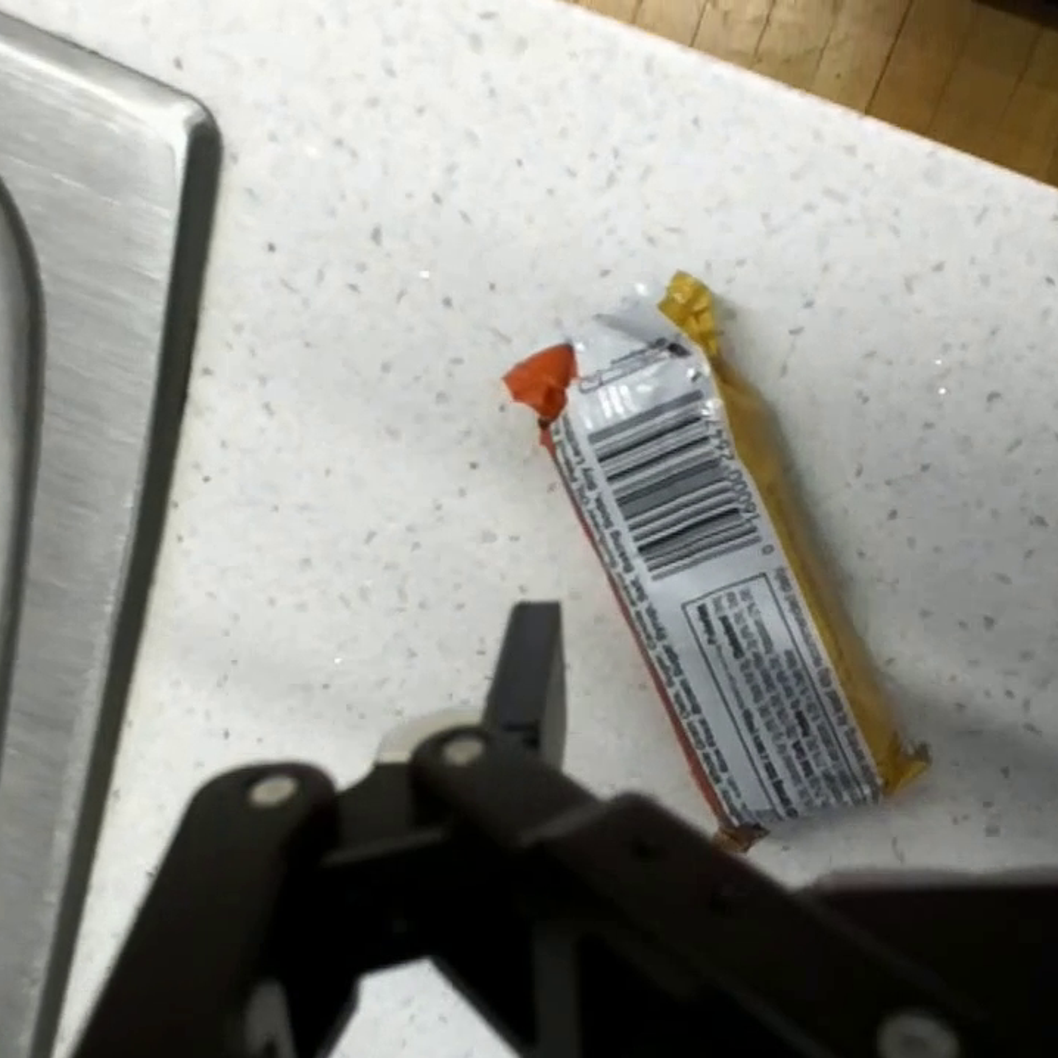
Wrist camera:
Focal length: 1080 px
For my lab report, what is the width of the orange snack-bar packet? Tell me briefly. Looks like 3.9 centimetres.
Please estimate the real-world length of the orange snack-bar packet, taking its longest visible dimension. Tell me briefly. close to 11.1 centimetres
